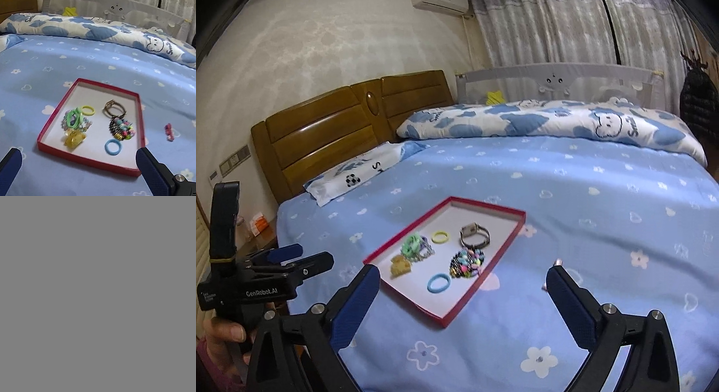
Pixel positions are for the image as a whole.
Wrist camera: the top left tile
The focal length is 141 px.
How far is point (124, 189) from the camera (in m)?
0.22
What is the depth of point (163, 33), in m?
1.16
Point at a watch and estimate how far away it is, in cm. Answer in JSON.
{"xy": [114, 108], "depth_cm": 40.0}
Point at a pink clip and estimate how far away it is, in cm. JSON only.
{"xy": [169, 132], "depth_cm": 33.3}
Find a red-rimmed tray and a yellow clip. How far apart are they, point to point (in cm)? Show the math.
Red-rimmed tray: at (140, 122), depth: about 34.2 cm
Yellow clip: at (74, 138), depth: about 27.5 cm
Gap across the image: about 17.1 cm
Depth gap = 34.2 - 27.5 = 6.7 cm
Distance = sqrt(gap across the image^2 + depth gap^2) = sqrt(17.1^2 + 6.7^2) = 18.4 cm
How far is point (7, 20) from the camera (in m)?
0.97
